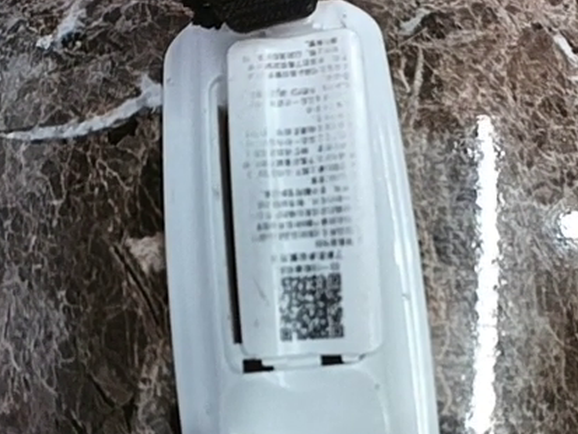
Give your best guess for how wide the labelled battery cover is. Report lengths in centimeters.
2.3 cm

